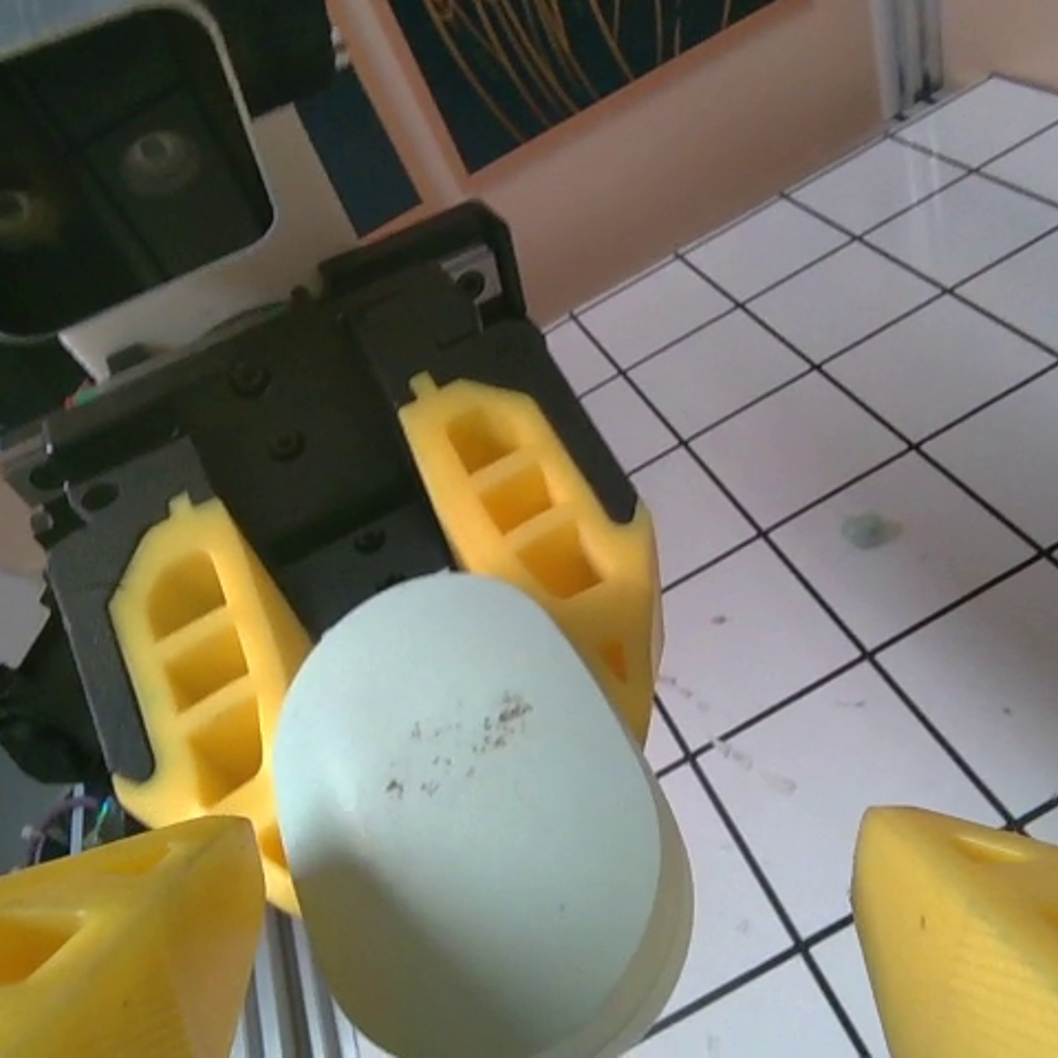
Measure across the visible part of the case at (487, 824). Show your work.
Actual span ≈ 4.0 cm
Endpoints: (294, 873), (655, 783)
Span in the image = √((655 − 294)² + (873 − 783)²) = 372 px
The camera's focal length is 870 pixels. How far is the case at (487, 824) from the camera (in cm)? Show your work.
Distance from the camera = focal length × actual span ÷ span in the image = 870 × 4.0 ÷ 372 = 9.4 cm
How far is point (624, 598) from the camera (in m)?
0.121
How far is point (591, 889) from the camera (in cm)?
8.3
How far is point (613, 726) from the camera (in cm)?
9.2
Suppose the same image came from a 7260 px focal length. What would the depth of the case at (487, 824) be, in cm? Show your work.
Distance from the camera = focal length × actual span ÷ span in the image = 7260 × 4.0 ÷ 372 = 78.1 cm
